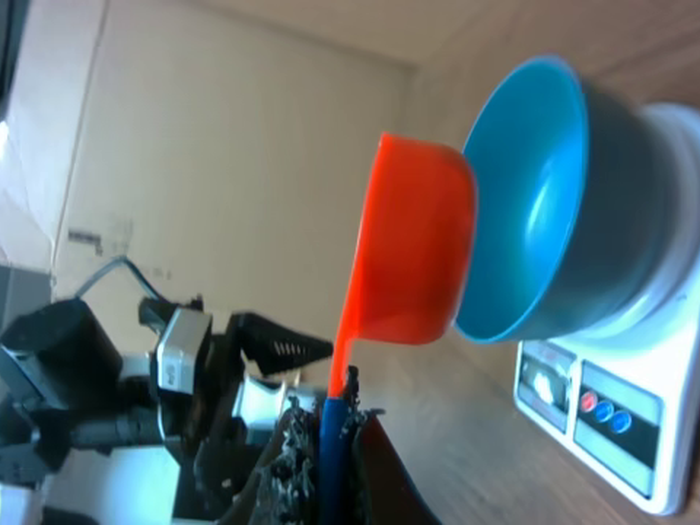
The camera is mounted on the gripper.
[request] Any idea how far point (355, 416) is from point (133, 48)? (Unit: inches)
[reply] Roughly 41.7 in.
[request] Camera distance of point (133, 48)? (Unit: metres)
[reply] About 0.936 m.
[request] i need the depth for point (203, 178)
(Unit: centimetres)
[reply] Close to 102.6 cm.
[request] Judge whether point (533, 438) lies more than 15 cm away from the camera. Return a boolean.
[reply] true
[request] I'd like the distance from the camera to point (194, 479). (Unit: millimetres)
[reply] Point (194, 479) sits about 307 mm away.
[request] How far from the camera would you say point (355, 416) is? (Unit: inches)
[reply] Maybe 3.3 in.
